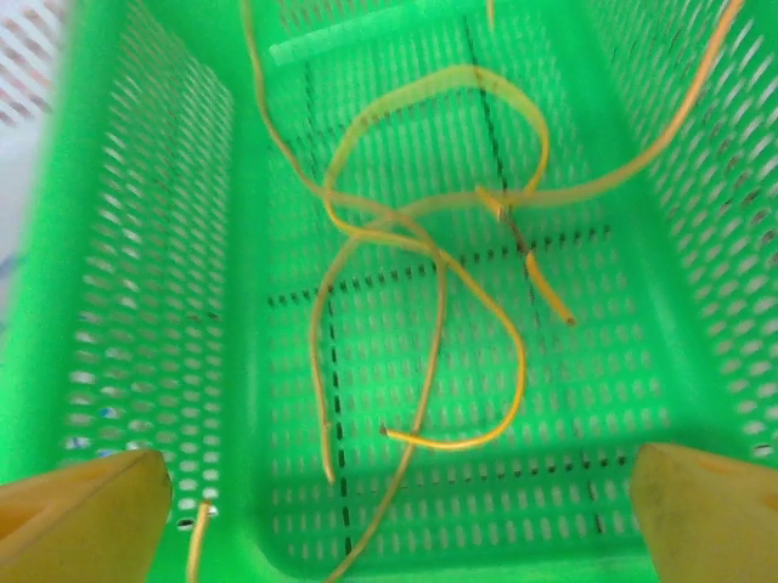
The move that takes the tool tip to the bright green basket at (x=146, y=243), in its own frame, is 0.106 meters to the left, 0.002 meters up and 0.124 meters forward.
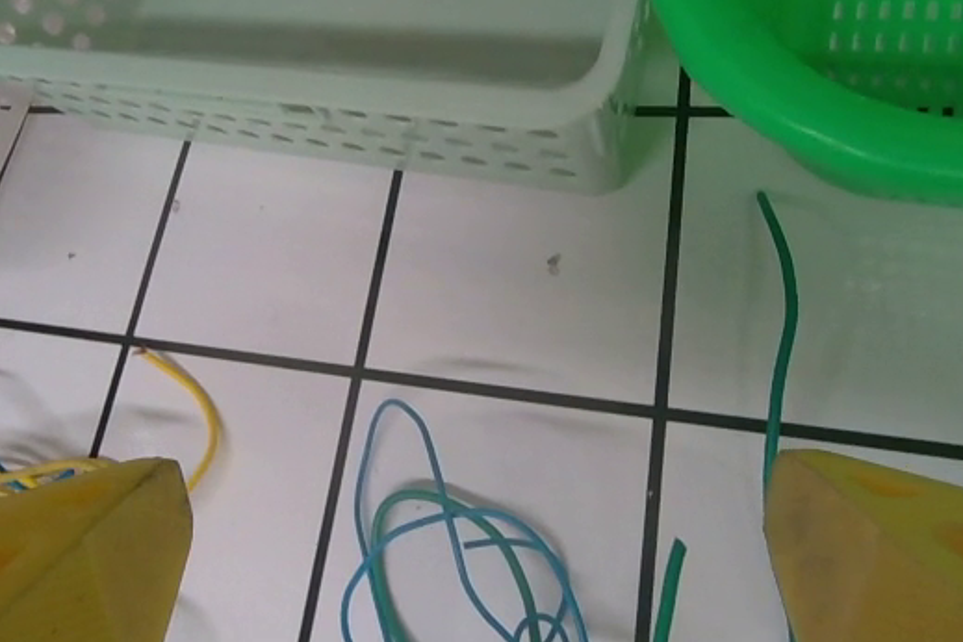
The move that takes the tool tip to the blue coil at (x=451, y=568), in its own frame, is 0.005 meters to the left, 0.117 meters down and 0.081 meters forward.
